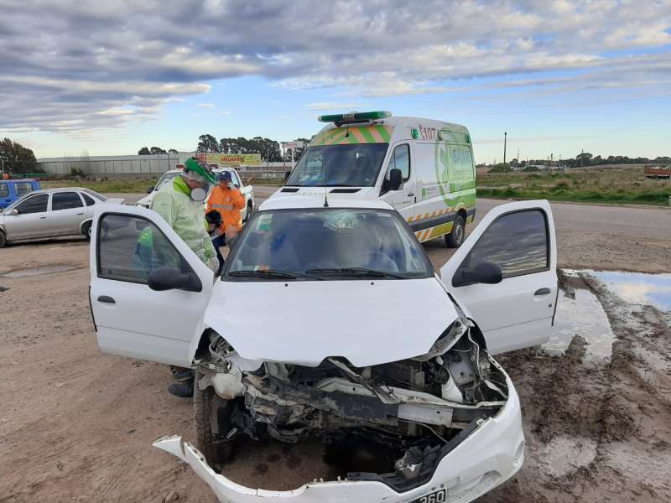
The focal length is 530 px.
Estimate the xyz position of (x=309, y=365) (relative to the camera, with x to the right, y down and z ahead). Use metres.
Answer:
(-0.13, 0.56, 2.59)

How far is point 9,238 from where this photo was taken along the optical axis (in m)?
13.9

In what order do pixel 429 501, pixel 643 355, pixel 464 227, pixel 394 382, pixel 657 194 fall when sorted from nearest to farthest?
1. pixel 429 501
2. pixel 394 382
3. pixel 643 355
4. pixel 464 227
5. pixel 657 194

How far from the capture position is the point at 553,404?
423 cm

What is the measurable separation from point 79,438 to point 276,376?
1.95 meters

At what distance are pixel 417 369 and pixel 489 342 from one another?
1268mm

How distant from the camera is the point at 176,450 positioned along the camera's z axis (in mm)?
2873

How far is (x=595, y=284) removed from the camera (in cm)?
809

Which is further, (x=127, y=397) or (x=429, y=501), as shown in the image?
(x=127, y=397)

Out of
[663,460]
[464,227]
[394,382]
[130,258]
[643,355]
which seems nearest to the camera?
[394,382]

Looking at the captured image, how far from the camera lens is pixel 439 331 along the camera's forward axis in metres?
2.88

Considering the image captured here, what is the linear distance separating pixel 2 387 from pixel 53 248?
9.79 meters

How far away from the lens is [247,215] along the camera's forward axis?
16.6 meters

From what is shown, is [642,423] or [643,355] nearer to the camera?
[642,423]

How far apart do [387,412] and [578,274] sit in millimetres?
7250

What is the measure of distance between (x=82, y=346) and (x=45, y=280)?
171 inches

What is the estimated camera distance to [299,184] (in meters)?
8.91

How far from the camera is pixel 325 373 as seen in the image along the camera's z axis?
9.37 feet

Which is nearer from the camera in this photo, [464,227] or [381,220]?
[381,220]

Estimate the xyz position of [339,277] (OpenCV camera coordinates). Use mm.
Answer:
(25, 172, 3535)

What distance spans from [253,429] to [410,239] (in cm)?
196

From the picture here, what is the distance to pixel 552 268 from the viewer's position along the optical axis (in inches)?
170

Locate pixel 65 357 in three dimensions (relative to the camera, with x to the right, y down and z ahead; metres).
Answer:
(-2.77, 1.09, 5.41)
